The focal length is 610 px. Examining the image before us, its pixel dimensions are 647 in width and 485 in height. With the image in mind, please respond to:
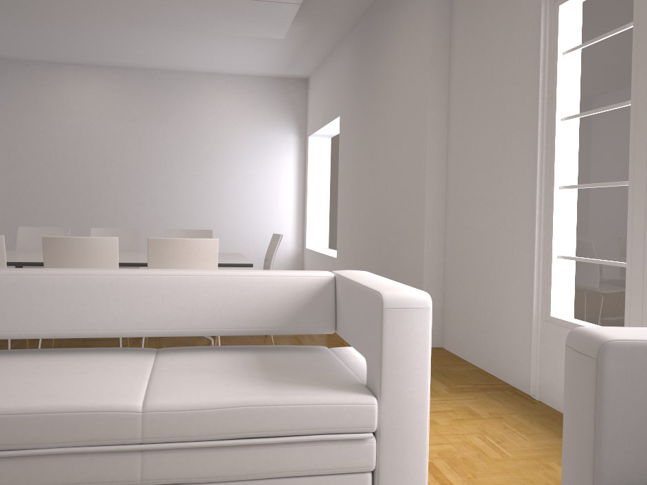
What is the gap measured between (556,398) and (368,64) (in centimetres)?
447

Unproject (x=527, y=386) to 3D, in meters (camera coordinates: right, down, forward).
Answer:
(1.29, 0.91, 3.90)

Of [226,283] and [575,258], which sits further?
[575,258]

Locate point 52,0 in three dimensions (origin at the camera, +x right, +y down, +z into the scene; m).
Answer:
(-2.88, -2.58, 6.35)

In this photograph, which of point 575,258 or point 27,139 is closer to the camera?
point 575,258

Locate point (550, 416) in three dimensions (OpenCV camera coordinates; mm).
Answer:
(1279, 976, 3482)

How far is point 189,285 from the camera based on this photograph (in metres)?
2.50

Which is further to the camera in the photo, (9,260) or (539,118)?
(9,260)

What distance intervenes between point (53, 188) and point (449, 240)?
733 cm

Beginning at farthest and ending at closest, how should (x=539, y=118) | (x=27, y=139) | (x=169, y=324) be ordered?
(x=27, y=139), (x=539, y=118), (x=169, y=324)

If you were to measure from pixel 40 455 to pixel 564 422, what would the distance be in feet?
4.85

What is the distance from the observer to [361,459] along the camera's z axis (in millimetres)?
2015

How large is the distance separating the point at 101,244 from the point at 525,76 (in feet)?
9.78

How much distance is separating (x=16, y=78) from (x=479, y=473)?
971cm

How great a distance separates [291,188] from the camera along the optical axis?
422 inches

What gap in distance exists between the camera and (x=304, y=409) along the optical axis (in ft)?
6.43

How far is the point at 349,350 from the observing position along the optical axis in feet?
8.99

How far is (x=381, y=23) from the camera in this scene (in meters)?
6.39

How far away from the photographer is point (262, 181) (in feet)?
34.8

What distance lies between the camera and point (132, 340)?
5.17 metres

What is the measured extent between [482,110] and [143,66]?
282 inches

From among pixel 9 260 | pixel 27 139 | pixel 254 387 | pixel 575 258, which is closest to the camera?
pixel 254 387

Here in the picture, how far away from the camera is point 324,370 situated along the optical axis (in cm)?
230
